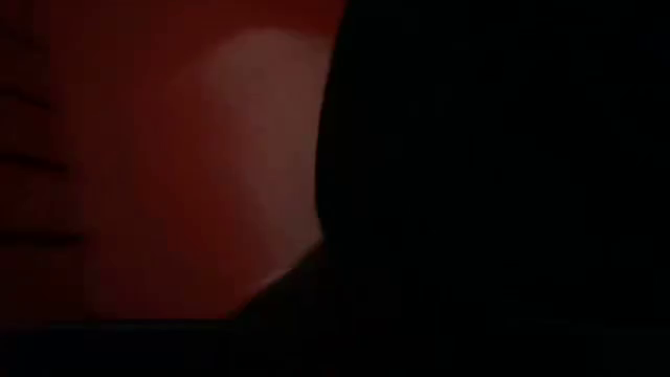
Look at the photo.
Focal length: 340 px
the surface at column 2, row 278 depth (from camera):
0.088 meters
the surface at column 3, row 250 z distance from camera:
0.090 meters
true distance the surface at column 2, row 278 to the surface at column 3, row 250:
0.007 meters
